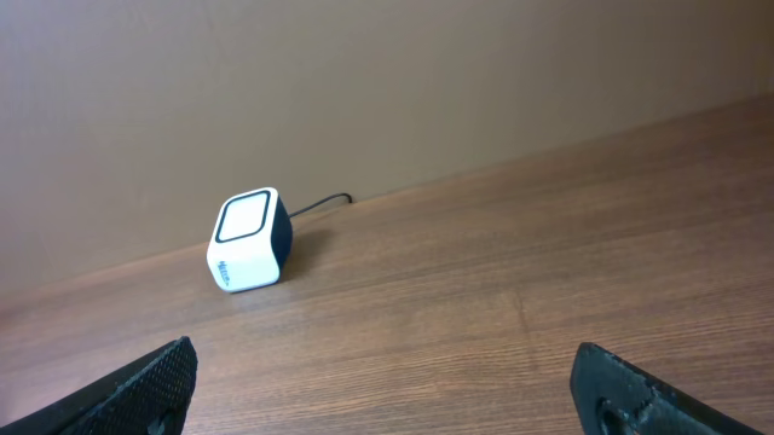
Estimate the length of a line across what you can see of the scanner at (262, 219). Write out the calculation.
True size ≈ 10.9 cm
Endpoints: (236, 195), (291, 247)
Size in pixels = √((291 - 236)² + (247 - 195)²) = 76 px
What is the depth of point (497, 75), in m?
0.538
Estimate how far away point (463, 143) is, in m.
0.588
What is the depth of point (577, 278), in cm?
34.5
